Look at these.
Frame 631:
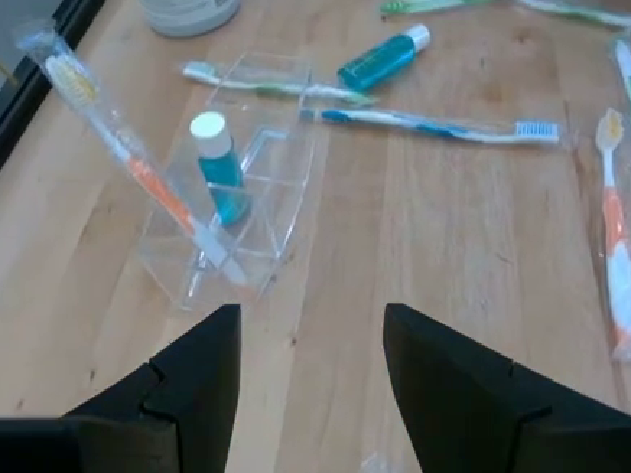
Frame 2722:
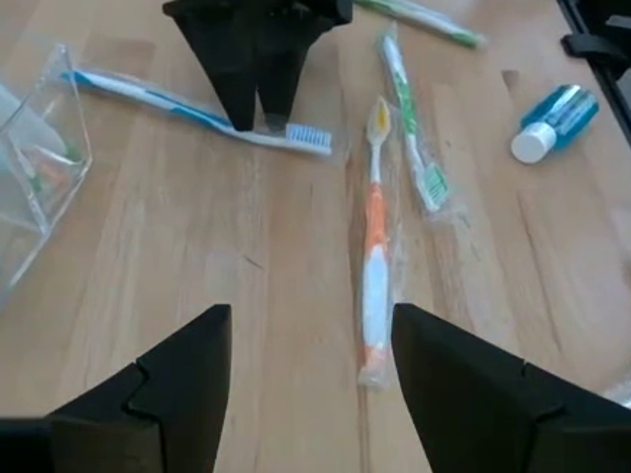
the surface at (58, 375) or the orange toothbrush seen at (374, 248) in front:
The surface at (58, 375)
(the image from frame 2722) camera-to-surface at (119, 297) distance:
22.6 centimetres
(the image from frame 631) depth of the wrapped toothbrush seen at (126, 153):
26.0 centimetres
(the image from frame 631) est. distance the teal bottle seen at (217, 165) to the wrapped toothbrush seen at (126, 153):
5.9 centimetres
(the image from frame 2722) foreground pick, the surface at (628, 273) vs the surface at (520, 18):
The surface at (628, 273)
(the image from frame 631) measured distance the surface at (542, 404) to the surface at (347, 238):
27.9 centimetres
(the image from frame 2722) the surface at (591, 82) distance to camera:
42.3 centimetres
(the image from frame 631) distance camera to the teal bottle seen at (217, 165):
29.8 centimetres
